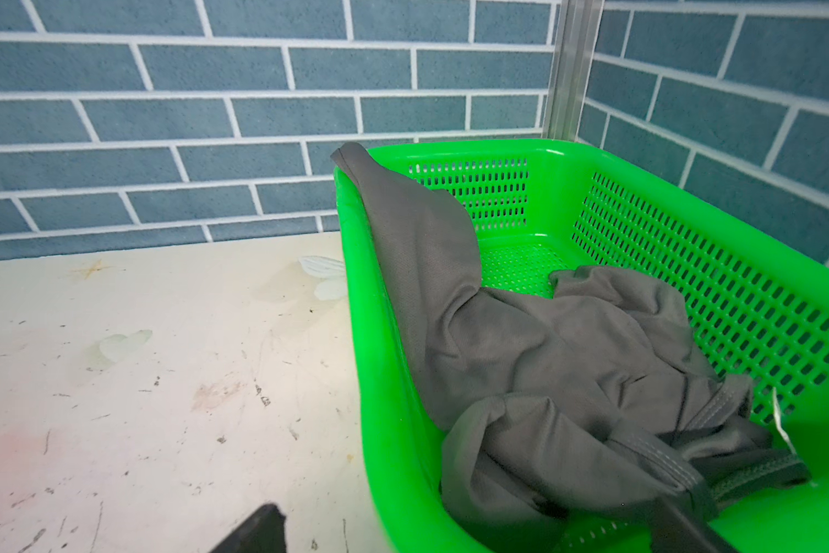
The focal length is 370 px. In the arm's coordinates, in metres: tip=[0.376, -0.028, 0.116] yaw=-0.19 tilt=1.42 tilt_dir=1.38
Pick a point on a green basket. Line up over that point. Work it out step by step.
Green basket: pixel (398, 418)
Where the gripper would land: (456, 539)
Offset right in the picture ~ -0.019 m
Offset up in the picture ~ 0.036 m
Picture right, in the arm's axes = (cos(yaw), sin(yaw)) = (cos(-0.19), sin(-0.19)) = (0.982, -0.189)
Picture up, in the arm's axes = (-sin(yaw), cos(yaw)) = (0.189, 0.982)
Move = offset right * picture right + offset up * picture up = -0.019 * (0.982, -0.189) + 0.036 * (0.189, 0.982) = (-0.012, 0.039) m
Target = tip + move = (0.376, -0.028) + (-0.012, 0.039) = (0.364, 0.011) m
Distance to move = sqrt((-0.012)**2 + 0.039**2) = 0.041 m
Lined up before the move (within 0.02 m)? 0.041 >= 0.02, so no
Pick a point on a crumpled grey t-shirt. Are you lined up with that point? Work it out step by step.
Crumpled grey t-shirt: pixel (552, 361)
Where the gripper would land: (456, 539)
Offset right in the picture ~ 0.065 m
Offset up in the picture ~ 0.130 m
Picture right, in the arm's axes = (cos(yaw), sin(yaw)) = (cos(-0.19), sin(-0.19)) = (0.982, -0.189)
Picture up, in the arm's axes = (-sin(yaw), cos(yaw)) = (0.189, 0.982)
Move = offset right * picture right + offset up * picture up = 0.065 * (0.982, -0.189) + 0.130 * (0.189, 0.982) = (0.088, 0.115) m
Target = tip + move = (0.376, -0.028) + (0.088, 0.115) = (0.464, 0.087) m
Distance to move = sqrt(0.088**2 + 0.115**2) = 0.145 m
Lined up (within 0.02 m)? 0.145 >= 0.02, so no
